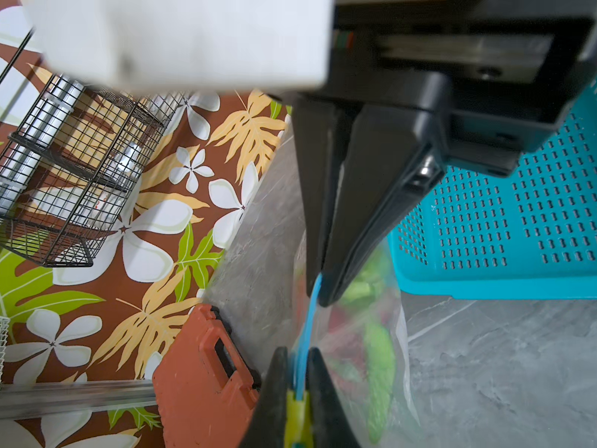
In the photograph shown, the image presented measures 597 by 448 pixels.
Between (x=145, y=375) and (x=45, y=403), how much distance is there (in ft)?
0.603

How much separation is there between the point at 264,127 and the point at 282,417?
0.675 m

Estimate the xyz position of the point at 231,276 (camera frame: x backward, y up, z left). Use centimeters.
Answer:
(-59.2, -11.6, 15.9)

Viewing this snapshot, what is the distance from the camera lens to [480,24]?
64 millimetres

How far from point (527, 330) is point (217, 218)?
59.9 cm

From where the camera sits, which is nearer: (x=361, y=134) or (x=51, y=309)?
(x=361, y=134)

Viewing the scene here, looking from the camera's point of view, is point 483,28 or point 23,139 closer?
point 483,28

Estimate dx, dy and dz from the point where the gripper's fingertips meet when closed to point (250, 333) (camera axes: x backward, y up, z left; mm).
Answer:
(-403, -154, 94)

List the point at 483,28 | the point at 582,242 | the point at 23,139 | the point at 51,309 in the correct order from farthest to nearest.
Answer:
the point at 51,309 > the point at 23,139 > the point at 582,242 > the point at 483,28

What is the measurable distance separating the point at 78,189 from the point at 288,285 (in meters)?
0.408

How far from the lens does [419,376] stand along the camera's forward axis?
319mm

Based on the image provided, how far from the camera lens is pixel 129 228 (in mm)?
507

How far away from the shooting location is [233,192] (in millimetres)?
653

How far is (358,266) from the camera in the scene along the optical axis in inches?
4.46

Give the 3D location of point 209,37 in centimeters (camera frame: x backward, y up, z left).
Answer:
(-4.1, 2.9, 1.5)

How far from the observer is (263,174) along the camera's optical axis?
694 mm

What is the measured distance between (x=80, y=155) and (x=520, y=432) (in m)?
0.689

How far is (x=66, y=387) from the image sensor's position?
0.491 metres

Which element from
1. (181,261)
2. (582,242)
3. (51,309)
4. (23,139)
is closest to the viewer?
(582,242)

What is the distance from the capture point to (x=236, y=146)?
62.6cm

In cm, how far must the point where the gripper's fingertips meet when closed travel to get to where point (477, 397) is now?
30.4

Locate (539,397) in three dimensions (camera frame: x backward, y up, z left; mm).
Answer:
(-257, -164, -243)

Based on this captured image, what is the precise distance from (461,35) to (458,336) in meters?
0.338

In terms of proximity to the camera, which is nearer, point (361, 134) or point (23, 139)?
point (361, 134)

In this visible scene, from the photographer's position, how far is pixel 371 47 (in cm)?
7.8

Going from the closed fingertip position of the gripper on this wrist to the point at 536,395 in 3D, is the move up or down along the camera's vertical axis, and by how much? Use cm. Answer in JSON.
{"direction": "down", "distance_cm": 11.4}

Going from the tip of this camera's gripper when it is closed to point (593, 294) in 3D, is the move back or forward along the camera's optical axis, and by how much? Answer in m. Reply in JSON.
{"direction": "forward", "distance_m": 0.094}
